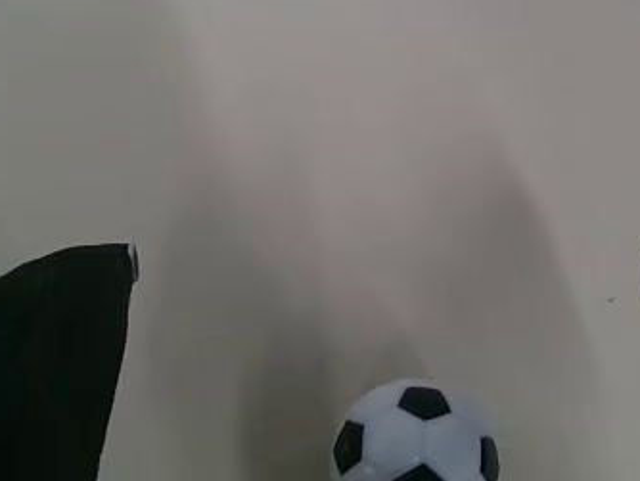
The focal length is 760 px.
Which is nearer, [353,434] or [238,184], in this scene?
[353,434]

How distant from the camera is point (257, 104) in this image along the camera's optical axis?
0.499 ft

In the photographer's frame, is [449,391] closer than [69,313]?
No

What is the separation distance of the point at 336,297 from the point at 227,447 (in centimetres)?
3.2

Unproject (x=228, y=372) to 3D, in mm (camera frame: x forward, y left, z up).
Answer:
(124, 14, -21)

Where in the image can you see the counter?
(568, 33)

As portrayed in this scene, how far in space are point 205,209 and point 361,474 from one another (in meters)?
0.057

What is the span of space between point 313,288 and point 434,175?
0.034m

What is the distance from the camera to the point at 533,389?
0.410 ft

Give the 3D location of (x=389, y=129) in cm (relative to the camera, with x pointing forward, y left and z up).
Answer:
(15.2, -1.4, 2.3)

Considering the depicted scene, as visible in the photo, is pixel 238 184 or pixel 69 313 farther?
pixel 238 184

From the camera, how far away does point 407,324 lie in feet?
0.433

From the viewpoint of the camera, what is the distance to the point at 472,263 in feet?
0.454

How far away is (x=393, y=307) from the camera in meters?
0.134

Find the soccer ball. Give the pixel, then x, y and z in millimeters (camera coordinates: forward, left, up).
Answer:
(414, 466), at (109, -14, -32)

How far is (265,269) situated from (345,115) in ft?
0.125

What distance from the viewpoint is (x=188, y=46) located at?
0.158 meters

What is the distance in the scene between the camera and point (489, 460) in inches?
4.43

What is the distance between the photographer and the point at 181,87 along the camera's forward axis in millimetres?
153
